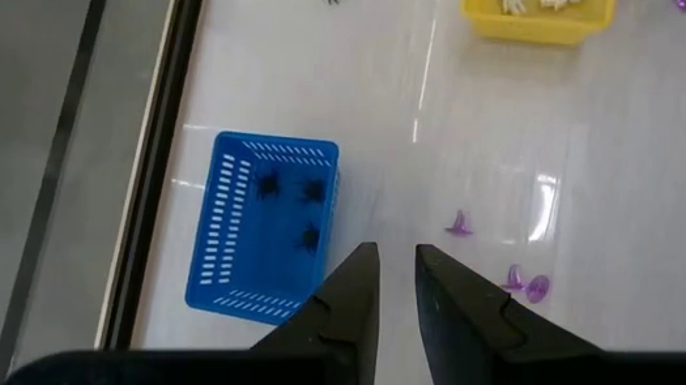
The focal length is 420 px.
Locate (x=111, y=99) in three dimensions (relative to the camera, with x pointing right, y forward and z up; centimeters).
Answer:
(-82.6, 153.3, 33.2)

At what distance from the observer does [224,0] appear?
461 mm

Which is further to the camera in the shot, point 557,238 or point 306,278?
point 306,278

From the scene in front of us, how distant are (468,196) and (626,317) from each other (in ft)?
0.512

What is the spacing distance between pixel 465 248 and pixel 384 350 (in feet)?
0.374

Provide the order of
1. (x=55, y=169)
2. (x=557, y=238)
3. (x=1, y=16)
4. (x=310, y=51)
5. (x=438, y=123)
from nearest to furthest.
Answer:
(x=557, y=238)
(x=438, y=123)
(x=310, y=51)
(x=55, y=169)
(x=1, y=16)

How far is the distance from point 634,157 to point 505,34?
15.0 cm

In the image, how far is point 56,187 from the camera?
1.545m

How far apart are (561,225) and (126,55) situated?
5.327ft

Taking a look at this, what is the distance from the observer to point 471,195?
0.369 m

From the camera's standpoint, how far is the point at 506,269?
353 mm

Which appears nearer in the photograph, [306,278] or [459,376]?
[459,376]

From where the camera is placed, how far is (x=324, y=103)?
1.363 feet

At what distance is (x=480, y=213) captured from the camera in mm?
365

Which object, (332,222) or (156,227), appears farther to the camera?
(156,227)

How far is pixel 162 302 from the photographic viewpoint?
43.3cm

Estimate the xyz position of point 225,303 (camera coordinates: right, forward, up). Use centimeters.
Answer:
(-9.9, 36.2, -9.4)

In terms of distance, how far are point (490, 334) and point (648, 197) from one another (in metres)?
0.354

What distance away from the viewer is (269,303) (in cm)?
37.2

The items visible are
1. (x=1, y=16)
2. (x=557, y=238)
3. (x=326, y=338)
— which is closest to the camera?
(x=326, y=338)

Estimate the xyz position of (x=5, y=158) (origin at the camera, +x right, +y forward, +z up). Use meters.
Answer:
(-1.270, 1.629, 0.128)

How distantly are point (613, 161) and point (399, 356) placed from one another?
0.246 meters

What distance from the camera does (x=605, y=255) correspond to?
13.19 inches
